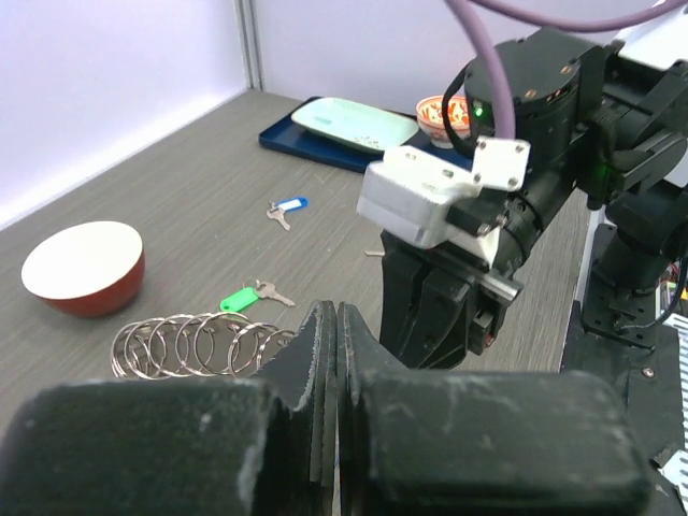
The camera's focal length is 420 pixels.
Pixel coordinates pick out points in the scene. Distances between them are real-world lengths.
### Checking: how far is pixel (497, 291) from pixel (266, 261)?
~0.359 meters.

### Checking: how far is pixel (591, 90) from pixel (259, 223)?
~0.435 meters.

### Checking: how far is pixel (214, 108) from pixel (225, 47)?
~0.128 meters.

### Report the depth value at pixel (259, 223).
~0.581 meters.

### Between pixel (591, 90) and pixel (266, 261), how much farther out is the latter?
~0.297 meters.

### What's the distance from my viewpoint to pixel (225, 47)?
~0.857 meters.

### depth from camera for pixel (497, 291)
~0.212 meters.

